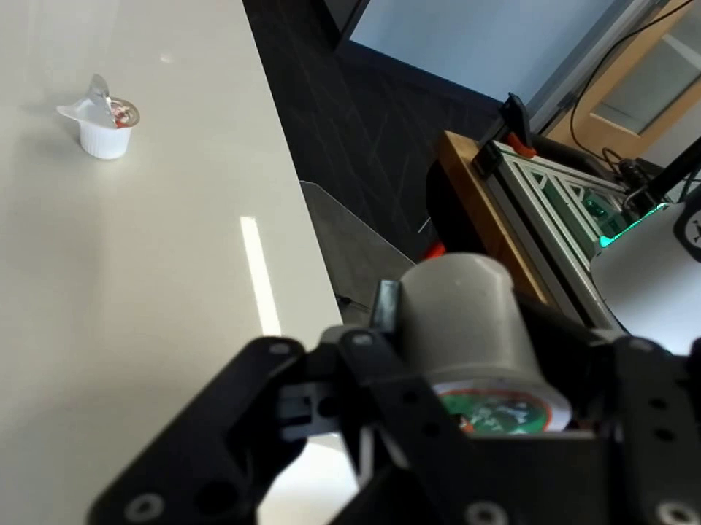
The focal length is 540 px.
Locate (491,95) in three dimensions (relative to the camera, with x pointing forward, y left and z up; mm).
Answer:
(3063, -800, 956)

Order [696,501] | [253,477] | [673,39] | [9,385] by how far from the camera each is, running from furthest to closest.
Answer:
[673,39], [9,385], [253,477], [696,501]

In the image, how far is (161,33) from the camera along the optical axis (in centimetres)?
47.6

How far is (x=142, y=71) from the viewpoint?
16.71 inches

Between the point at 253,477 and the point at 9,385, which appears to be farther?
the point at 9,385

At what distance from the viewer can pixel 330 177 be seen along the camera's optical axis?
2027 mm

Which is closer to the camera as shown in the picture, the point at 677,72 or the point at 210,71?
the point at 210,71

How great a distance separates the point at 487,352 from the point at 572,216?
21.87 inches

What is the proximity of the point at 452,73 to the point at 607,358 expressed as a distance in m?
3.00

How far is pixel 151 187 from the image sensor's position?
0.35 metres

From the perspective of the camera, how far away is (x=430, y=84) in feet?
9.53

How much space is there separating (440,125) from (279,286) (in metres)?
2.65

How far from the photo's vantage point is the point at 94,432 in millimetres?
234

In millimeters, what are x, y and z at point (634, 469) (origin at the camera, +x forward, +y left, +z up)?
(76, -40, -30)

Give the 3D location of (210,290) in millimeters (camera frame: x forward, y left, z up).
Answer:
(317, 83, -17)

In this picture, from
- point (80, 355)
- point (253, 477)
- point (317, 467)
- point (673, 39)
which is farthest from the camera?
point (673, 39)

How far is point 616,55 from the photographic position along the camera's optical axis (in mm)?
2917

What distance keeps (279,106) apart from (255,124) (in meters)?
1.79

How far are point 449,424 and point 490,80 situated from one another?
10.377ft

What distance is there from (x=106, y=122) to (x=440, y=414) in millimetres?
299

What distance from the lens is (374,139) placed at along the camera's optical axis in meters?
2.38

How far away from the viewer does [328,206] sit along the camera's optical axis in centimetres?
198.0

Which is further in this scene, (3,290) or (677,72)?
(677,72)
